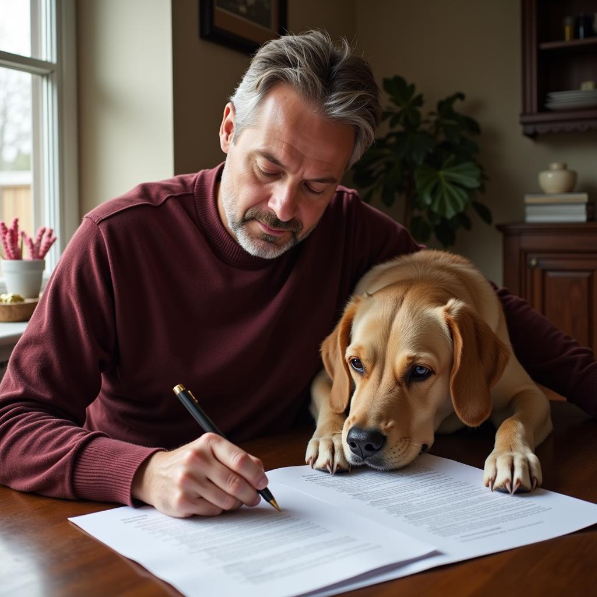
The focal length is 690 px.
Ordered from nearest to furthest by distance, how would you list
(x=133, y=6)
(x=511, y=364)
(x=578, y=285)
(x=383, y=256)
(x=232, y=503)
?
(x=232, y=503)
(x=511, y=364)
(x=383, y=256)
(x=133, y=6)
(x=578, y=285)

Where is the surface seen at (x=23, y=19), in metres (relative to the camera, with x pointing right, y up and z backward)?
(-0.96, 0.97, -2.39)

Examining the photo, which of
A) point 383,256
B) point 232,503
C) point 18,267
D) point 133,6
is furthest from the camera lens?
point 133,6

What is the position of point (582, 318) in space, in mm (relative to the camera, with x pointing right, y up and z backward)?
(1387, -98, -3367)

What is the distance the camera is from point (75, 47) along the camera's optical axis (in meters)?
2.58

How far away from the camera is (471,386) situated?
117 cm

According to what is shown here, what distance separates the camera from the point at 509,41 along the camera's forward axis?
386 cm

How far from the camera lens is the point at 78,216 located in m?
2.64

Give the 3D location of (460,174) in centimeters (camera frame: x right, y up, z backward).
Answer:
(84, 64, -354)

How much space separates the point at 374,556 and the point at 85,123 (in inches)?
90.3

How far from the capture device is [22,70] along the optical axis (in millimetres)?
2414

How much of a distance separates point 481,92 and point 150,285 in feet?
10.5

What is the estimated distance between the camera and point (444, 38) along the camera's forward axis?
4008 millimetres

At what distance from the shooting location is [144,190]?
138 centimetres

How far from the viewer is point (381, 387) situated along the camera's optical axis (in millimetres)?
1173

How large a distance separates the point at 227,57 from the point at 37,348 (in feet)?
6.74

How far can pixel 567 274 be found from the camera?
11.0 feet

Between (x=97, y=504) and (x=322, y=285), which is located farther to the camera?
(x=322, y=285)

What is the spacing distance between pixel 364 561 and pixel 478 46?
3.76 metres

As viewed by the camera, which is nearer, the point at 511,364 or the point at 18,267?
the point at 511,364

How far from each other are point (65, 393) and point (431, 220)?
2.79m

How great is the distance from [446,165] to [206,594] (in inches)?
127

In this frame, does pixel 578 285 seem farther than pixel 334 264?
Yes
